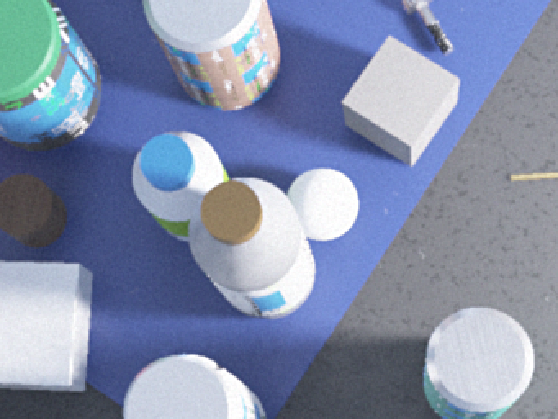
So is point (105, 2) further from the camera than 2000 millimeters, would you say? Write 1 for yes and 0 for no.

0

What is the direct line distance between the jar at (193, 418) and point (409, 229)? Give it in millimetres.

225 millimeters

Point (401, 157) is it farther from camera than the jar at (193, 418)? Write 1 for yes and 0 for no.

1

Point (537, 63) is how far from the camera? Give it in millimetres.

872 millimeters

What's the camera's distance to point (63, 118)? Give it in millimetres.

840 millimeters

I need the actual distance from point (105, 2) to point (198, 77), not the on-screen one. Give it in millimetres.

125 millimeters

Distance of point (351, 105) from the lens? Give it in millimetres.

824 millimeters

